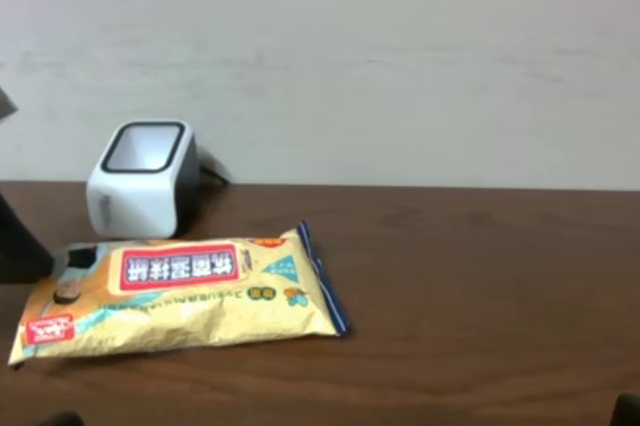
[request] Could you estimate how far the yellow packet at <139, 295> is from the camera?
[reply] 354 mm
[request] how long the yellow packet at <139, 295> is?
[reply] 214 mm
